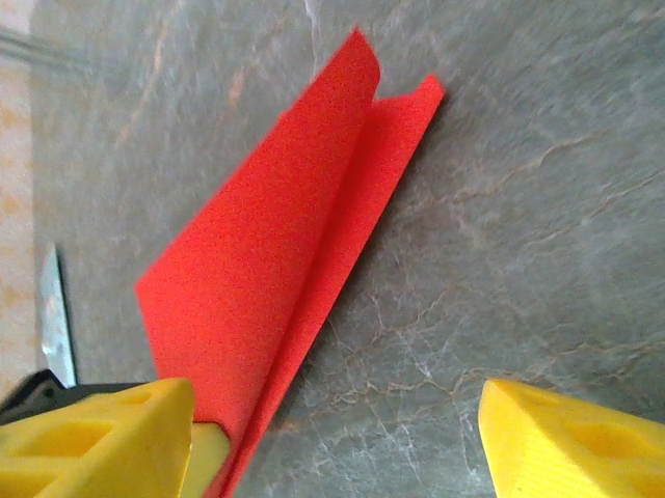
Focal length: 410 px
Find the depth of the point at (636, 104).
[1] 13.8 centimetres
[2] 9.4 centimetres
[2]
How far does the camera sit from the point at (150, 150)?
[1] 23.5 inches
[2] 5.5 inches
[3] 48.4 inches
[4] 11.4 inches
[4]
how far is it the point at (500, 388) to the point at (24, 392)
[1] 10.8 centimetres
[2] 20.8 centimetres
[2]
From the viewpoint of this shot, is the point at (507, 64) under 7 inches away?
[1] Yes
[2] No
[1]
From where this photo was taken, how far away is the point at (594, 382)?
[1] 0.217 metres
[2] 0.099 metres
[2]
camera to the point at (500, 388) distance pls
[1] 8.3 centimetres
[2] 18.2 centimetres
[1]
